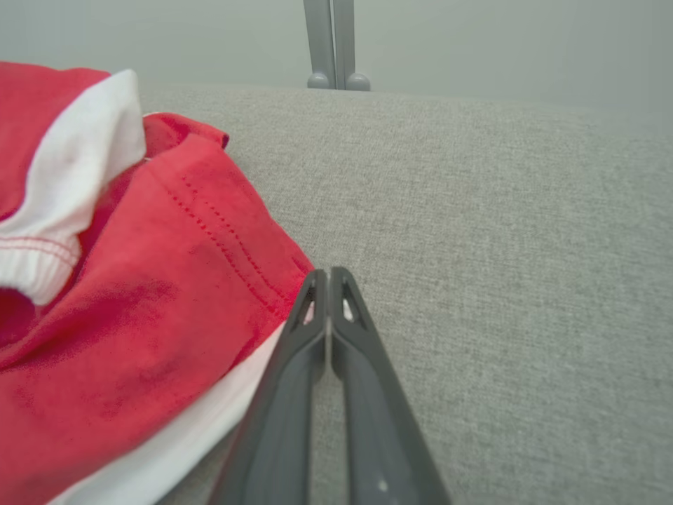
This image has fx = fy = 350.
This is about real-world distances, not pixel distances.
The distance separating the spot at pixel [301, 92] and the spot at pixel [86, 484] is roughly 26.7 cm.
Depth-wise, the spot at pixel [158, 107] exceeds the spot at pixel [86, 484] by 16.9 cm.
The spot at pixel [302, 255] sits 13.2 cm from the camera.
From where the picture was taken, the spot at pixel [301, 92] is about 27.2 cm away.
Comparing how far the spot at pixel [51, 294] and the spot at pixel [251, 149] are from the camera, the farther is the spot at pixel [251, 149].
